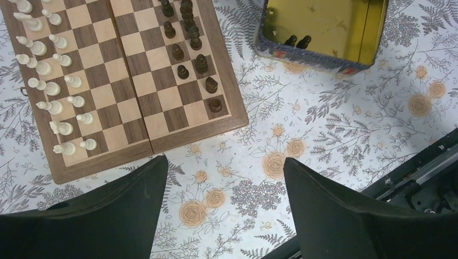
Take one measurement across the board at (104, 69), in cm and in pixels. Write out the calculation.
Real size ≈ 28.8 cm
Endpoints: (27, 93), (221, 35)
Size in the image = √((221 − 27)² + (93 − 35)²) = 202 px
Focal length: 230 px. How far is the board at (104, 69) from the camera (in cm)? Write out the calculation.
Depth = focal length × real size ÷ size in the image = 230 × 28.8 ÷ 202 = 32.8 cm
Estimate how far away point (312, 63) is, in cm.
35.0
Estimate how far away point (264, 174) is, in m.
0.359
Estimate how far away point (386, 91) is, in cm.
37.7
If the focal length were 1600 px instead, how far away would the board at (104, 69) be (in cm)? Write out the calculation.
Depth = focal length × real size ÷ size in the image = 1600 × 28.8 ÷ 202 = 228.1 cm
